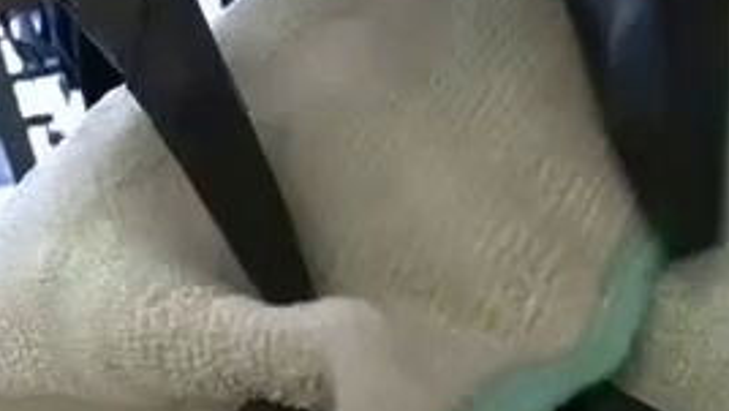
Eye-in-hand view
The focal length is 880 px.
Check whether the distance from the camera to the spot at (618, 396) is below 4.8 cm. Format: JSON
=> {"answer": false}
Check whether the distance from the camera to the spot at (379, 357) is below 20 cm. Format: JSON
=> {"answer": true}
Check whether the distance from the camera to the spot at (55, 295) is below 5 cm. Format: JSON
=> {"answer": false}
